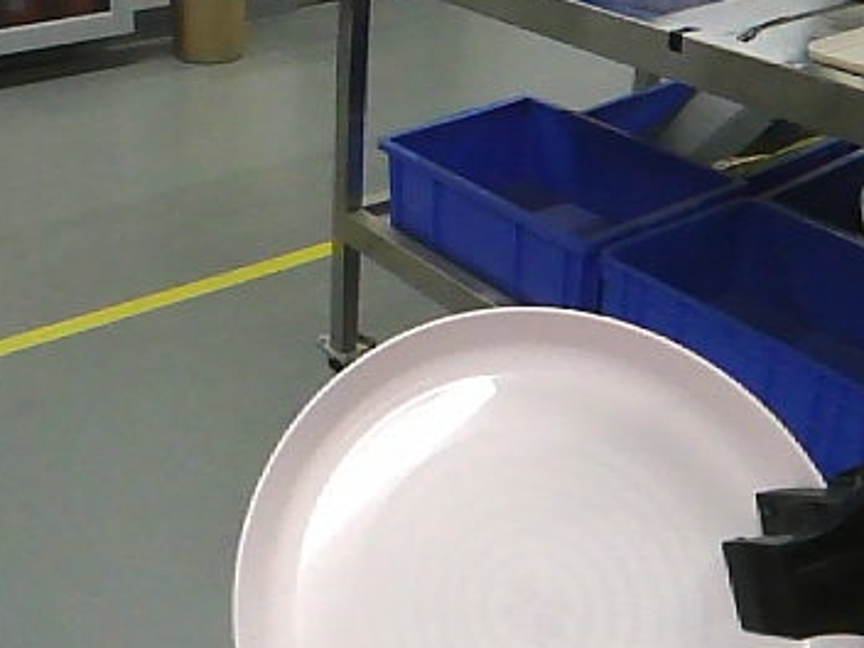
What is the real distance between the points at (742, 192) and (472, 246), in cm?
42.0
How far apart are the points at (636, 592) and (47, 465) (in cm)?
185.9
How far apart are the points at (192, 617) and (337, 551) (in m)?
1.473
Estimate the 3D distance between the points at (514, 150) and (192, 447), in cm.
79.3
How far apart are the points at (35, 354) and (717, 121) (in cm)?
137.0
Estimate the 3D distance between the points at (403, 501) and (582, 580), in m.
0.061
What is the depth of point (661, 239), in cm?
172.2
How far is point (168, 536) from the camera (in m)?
1.963
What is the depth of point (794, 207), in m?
1.858
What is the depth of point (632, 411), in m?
0.397
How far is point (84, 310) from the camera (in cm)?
257.1
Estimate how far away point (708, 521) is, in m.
0.379
